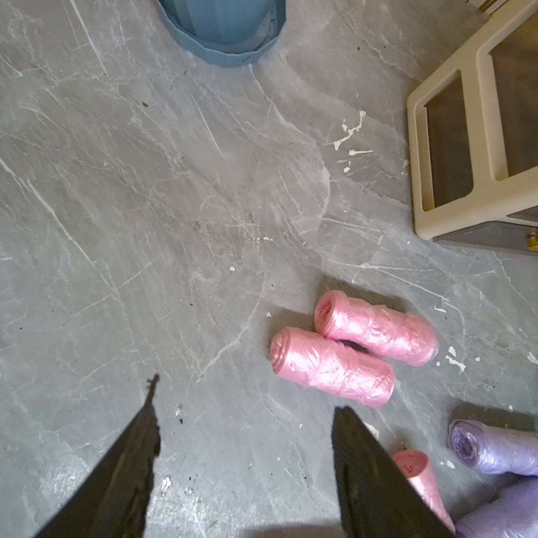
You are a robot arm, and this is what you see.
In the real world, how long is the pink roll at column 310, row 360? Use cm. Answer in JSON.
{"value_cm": 10.4}
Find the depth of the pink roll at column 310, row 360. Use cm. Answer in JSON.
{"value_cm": 24.9}
